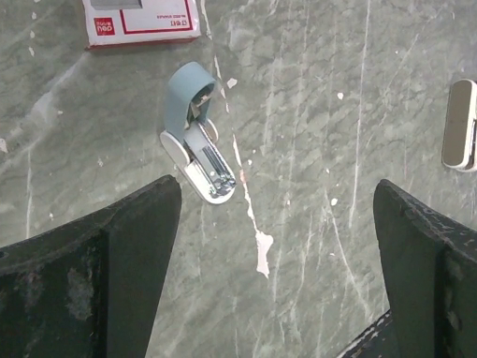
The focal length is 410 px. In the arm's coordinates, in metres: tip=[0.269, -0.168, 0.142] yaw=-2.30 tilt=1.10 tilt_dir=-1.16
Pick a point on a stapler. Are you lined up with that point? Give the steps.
Stapler: pixel (189, 137)
Going straight down, the gripper lands at: (146, 171)
Offset right in the image ≈ 0.018 m
Offset up in the image ≈ 0.022 m
Image right, in the arm's axes = (cos(yaw), sin(yaw)) = (cos(-2.30), sin(-2.30)) = (-0.666, -0.746)
Image up, in the arm's axes = (-sin(yaw), cos(yaw)) = (0.746, -0.666)
Move = offset right · image right + offset up · image up = 0.018 · (-0.666, -0.746) + 0.022 · (0.746, -0.666) = (0.004, -0.028) m
New position = tip + move = (0.269, -0.168) + (0.004, -0.028) = (0.273, -0.196) m
Distance to move = √(0.004² + (-0.028)²) = 0.028 m
Lined up (within 0.02 m)? 0.028 ≥ 0.02, so no
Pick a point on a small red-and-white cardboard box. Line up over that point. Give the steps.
Small red-and-white cardboard box: pixel (139, 11)
Going straight down, the gripper lands at: (146, 171)
Offset right in the image ≈ -0.013 m
Offset up in the image ≈ 0.094 m
Image right, in the arm's axes = (cos(yaw), sin(yaw)) = (cos(-2.30), sin(-2.30)) = (-0.666, -0.746)
Image up, in the arm's axes = (-sin(yaw), cos(yaw)) = (0.746, -0.666)
Move = offset right · image right + offset up · image up = -0.013 · (-0.666, -0.746) + 0.094 · (0.746, -0.666) = (0.079, -0.053) m
New position = tip + move = (0.269, -0.168) + (0.079, -0.053) = (0.348, -0.221) m
Distance to move = √(0.079² + (-0.053)²) = 0.095 m
Lined up already (within 0.02 m)? 0.095 ≥ 0.02, so no
